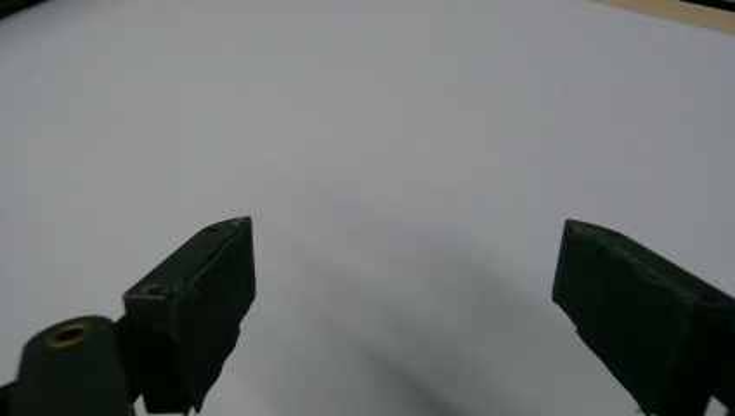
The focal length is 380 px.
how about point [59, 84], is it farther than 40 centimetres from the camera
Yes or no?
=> no
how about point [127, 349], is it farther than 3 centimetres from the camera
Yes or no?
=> yes
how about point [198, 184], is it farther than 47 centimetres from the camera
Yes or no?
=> no
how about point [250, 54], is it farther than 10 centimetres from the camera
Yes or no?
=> yes
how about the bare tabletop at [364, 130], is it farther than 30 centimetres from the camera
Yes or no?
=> no
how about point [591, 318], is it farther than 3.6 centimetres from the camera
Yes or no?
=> yes
